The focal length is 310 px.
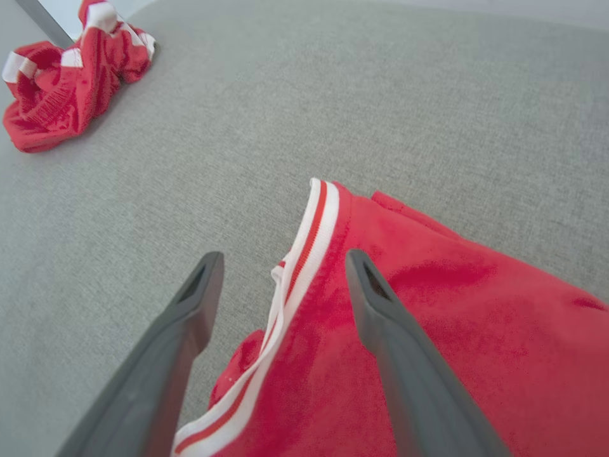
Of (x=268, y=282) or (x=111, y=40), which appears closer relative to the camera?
(x=268, y=282)

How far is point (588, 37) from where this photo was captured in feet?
0.734

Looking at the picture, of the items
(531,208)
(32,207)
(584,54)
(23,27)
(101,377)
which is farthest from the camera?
(23,27)

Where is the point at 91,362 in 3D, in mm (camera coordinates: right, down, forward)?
(-142, 89, 194)

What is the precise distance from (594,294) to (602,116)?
0.375 feet

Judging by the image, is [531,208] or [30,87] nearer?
[531,208]

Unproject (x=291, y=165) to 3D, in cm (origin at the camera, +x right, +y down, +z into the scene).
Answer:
(-0.9, -4.2, 21.2)

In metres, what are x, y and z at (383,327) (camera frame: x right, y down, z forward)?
(0.020, 0.025, 0.077)

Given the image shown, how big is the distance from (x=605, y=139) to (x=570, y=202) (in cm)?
5.1

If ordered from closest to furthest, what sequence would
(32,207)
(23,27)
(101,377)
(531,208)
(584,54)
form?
1. (531,208)
2. (101,377)
3. (584,54)
4. (32,207)
5. (23,27)

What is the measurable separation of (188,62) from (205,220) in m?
0.198

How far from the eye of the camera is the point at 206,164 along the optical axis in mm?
233

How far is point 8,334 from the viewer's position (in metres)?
0.230

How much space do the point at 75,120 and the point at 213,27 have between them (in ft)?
0.566

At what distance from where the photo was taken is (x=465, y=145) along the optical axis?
18.9 centimetres

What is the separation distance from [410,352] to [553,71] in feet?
0.779

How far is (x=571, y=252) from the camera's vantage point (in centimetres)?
14.7

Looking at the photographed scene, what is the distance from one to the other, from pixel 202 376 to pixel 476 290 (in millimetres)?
146

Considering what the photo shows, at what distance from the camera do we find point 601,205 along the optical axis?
15.5 cm

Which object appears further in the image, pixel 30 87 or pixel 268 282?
pixel 30 87

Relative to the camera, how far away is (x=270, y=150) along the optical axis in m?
0.223

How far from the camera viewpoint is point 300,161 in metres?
0.212

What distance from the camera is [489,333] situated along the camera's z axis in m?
0.127
